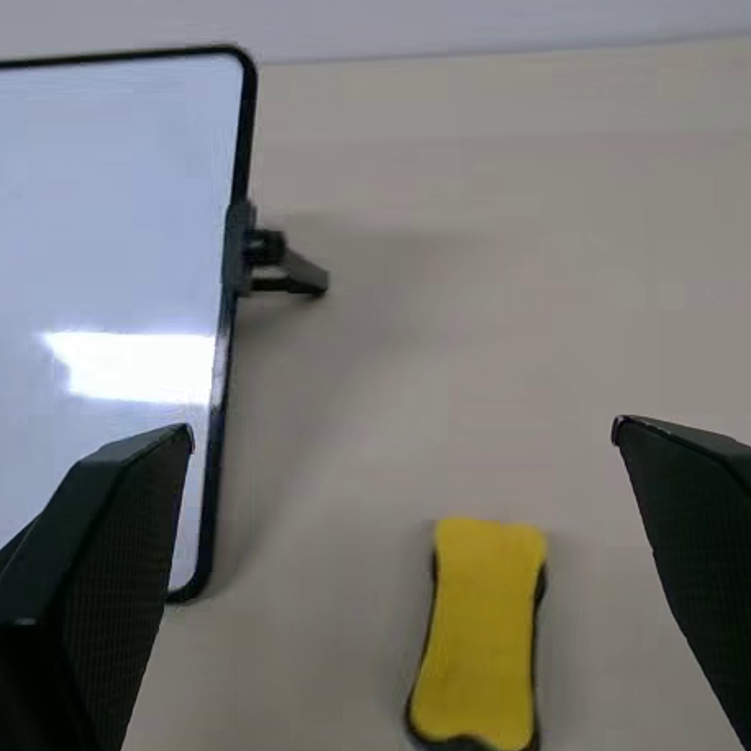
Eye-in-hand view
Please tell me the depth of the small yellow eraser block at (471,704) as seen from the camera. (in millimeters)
193 millimeters, roughly.

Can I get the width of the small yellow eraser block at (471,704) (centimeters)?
About 3.3 centimeters, judging by the image.

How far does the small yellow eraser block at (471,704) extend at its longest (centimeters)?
Estimated 7.0 centimeters.

